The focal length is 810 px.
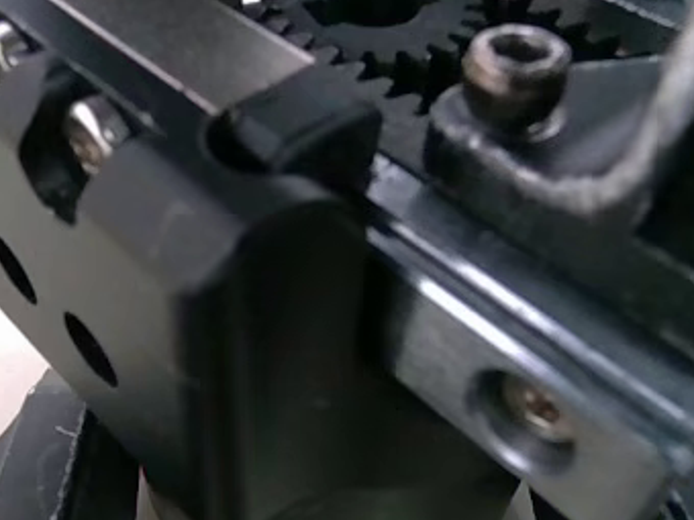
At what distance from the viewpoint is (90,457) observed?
65 millimetres

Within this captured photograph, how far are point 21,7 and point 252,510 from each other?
0.128 ft

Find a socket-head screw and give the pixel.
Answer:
(515,66)

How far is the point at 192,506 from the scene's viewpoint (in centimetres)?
5.6

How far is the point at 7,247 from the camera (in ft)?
0.193

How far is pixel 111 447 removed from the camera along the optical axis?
70 mm

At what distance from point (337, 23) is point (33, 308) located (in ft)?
0.106

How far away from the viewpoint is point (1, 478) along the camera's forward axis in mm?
62

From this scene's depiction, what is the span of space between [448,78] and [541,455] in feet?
0.089

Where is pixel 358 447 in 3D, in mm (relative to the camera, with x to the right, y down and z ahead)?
(1, 14, 59)

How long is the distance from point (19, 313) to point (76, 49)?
0.072ft

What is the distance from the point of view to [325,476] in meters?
0.059

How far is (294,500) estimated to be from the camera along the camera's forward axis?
59 mm

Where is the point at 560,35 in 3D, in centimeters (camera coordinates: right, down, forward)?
(1.5, -1.6, 6.1)

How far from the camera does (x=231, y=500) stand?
5.4 centimetres
